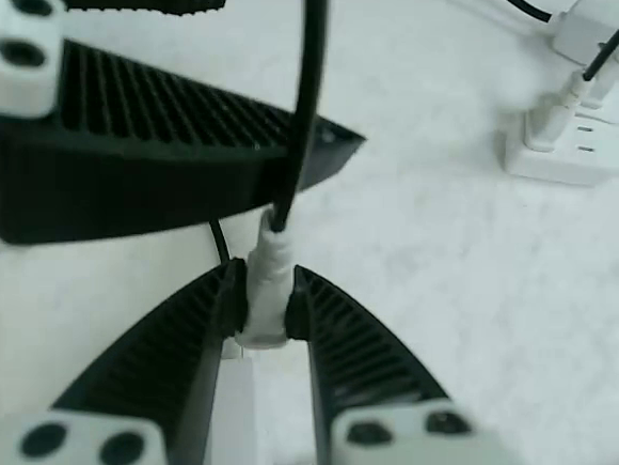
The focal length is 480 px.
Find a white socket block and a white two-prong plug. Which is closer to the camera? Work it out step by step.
White socket block: pixel (234, 400), depth ≈ 21.1 cm
White two-prong plug: pixel (266, 273), depth ≈ 11.7 cm
Depths: 11.7 < 21.1
Answer: white two-prong plug
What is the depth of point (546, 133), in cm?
22.6
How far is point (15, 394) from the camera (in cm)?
22.0
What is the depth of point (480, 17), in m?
0.304
